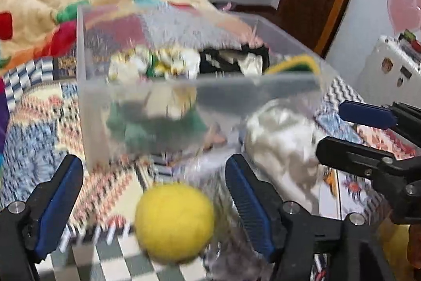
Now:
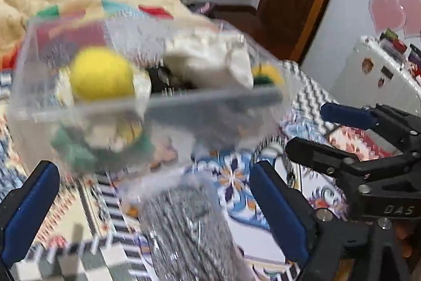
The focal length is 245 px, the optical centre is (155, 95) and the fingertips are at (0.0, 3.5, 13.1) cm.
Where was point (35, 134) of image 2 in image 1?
[96, 112]
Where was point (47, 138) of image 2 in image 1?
[104, 118]
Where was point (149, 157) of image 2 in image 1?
[201, 139]
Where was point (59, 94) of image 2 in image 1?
[112, 74]
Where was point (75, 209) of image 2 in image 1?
[133, 189]
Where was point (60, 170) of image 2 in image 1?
[112, 154]
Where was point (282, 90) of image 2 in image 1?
[319, 78]
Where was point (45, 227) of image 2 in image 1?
[103, 207]
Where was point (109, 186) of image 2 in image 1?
[166, 166]
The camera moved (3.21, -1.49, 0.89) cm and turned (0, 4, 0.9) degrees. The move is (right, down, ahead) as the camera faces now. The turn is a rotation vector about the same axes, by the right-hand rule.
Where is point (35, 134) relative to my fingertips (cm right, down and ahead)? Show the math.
Match in image 1: (96, 112)
Lens distortion: too large to triangulate
Depth by eye ≈ 13.5 cm
Right of the camera ≈ -7.3 cm
Down from the camera ≈ 2.4 cm
Offset = (right, down, depth) − fingertips = (-7.3, 2.4, 13.5) − (0.0, 3.5, 13.1) = (-7.3, -1.1, 0.4) cm
Between the fingers? no
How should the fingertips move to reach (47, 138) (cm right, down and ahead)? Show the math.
Match in image 1: (104, 118)
Lens distortion: too large to triangulate
Depth by eye ≈ 14.1 cm
Right of the camera ≈ -6.8 cm
Down from the camera ≈ 2.7 cm
Offset = (right, down, depth) − fingertips = (-6.8, 2.7, 14.1) − (0.0, 3.5, 13.1) = (-6.8, -0.8, 1.0) cm
Between the fingers? no
